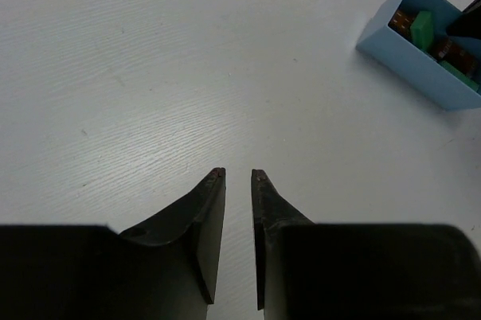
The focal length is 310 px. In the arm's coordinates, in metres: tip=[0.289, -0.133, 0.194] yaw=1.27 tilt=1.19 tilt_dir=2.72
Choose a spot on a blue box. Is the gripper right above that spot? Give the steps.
Blue box: pixel (379, 41)
Where the gripper would land: (190, 206)
Error right in the image: about 0.219 m
Error up in the image: about 0.208 m
Image right, in the arm's axes = (cos(yaw), sin(yaw)) = (cos(1.27), sin(1.27)) = (0.296, 0.955)
Image up, in the arm's axes = (-sin(yaw), cos(yaw)) = (-0.955, 0.296)
Move = error right * image right + error up * image up = 0.219 * (0.296, 0.955) + 0.208 * (-0.955, 0.296) = (-0.134, 0.271) m
New position = tip + move = (0.289, -0.133) + (-0.134, 0.271) = (0.155, 0.138) m
Length of the move = sqrt((-0.134)^2 + 0.271^2) = 0.302 m
Lined up (within 0.02 m)? 0.302 >= 0.02, so no
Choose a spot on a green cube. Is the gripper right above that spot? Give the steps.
Green cube: pixel (422, 28)
Where the gripper would land: (190, 206)
Error right in the image: about 0.264 m
Error up in the image: about 0.220 m
Image right, in the arm's axes = (cos(yaw), sin(yaw)) = (cos(1.27), sin(1.27)) = (0.296, 0.955)
Image up, in the arm's axes = (-sin(yaw), cos(yaw)) = (-0.955, 0.296)
Move = error right * image right + error up * image up = 0.264 * (0.296, 0.955) + 0.220 * (-0.955, 0.296) = (-0.132, 0.317) m
New position = tip + move = (0.289, -0.133) + (-0.132, 0.317) = (0.157, 0.184) m
Length of the move = sqrt((-0.132)^2 + 0.317^2) = 0.343 m
Lined up (within 0.02 m)? 0.343 >= 0.02, so no
